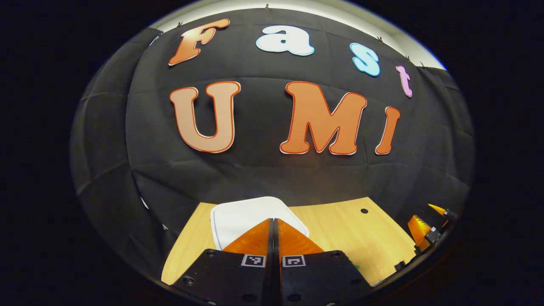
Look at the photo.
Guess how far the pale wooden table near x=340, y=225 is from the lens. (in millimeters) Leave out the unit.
596
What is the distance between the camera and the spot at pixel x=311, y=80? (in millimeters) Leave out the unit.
429
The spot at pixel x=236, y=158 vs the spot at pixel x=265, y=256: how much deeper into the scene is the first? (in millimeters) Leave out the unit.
486
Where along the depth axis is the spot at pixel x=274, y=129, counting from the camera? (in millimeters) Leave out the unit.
505
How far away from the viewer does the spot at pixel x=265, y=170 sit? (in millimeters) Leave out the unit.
600
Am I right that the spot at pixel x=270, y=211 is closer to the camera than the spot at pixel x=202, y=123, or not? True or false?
True
